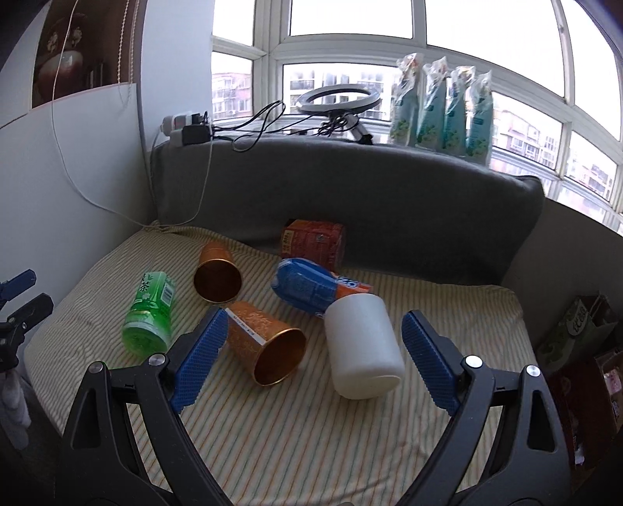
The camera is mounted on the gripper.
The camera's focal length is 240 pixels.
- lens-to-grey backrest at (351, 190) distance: 0.374 m
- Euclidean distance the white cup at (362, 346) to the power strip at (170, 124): 0.557 m
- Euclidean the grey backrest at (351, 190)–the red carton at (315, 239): 0.097 m
